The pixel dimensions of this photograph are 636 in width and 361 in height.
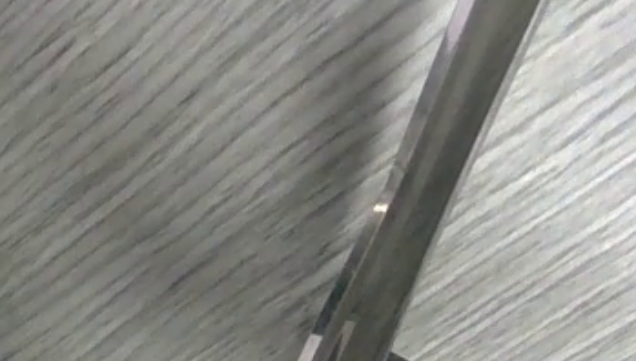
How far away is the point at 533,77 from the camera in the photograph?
135mm

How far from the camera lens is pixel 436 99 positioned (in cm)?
13.2

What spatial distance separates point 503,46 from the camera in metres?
0.128

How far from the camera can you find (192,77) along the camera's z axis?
124mm

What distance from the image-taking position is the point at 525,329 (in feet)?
0.514

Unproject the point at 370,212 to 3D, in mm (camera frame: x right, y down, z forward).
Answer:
(8, 6, 140)

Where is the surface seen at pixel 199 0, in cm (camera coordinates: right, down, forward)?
(-1.8, -2.7, 11.9)

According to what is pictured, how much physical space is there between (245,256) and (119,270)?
0.022 m

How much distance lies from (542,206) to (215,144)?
57 mm

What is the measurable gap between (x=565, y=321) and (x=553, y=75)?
0.161ft

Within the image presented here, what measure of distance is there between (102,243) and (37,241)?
0.011 metres

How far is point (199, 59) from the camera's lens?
12.3 centimetres

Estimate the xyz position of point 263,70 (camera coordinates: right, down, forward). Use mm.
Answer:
(-9, -17, 126)

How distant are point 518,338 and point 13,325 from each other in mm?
95

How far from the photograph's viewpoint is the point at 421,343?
0.154 m

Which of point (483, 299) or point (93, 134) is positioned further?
point (483, 299)

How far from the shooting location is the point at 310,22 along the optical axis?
12.4 cm

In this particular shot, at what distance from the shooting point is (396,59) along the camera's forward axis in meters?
0.129

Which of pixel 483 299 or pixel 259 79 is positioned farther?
pixel 483 299
